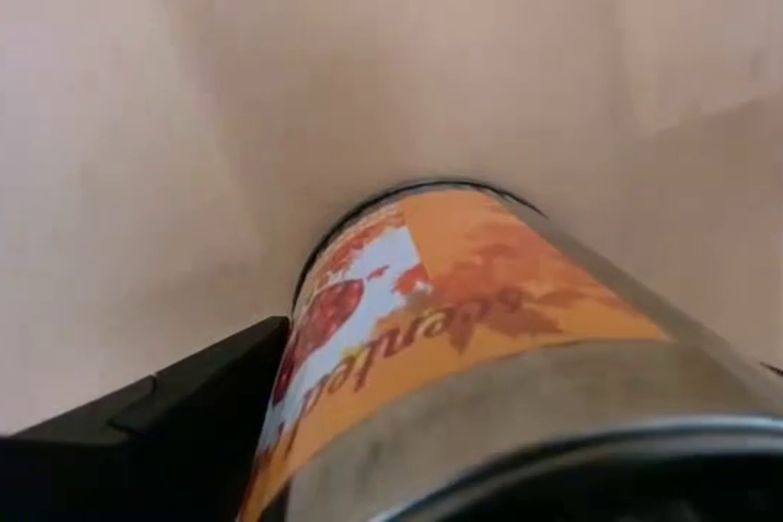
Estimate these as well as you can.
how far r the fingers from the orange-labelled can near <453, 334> Around 0.048 metres.
